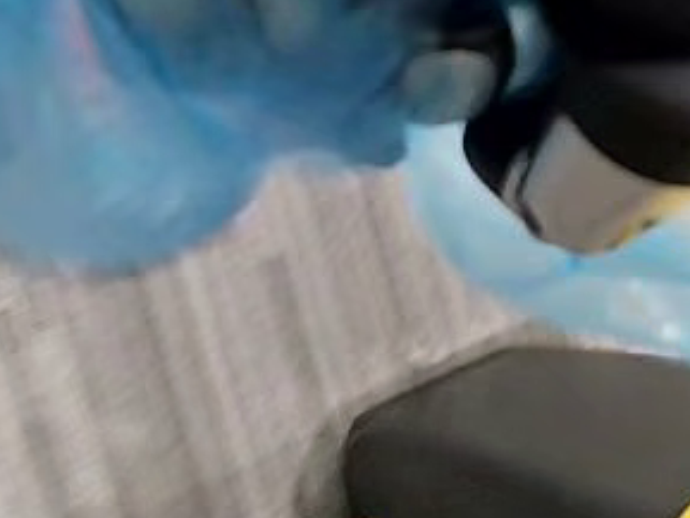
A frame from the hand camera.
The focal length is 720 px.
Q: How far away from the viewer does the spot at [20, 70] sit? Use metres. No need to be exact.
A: It's 0.13 metres away.
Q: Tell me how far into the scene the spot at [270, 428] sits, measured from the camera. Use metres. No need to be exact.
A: Close to 0.68 metres.
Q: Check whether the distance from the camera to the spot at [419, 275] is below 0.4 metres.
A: nope
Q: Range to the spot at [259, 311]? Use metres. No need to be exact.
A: Roughly 0.67 metres from the viewpoint.
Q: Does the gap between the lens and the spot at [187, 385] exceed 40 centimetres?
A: yep
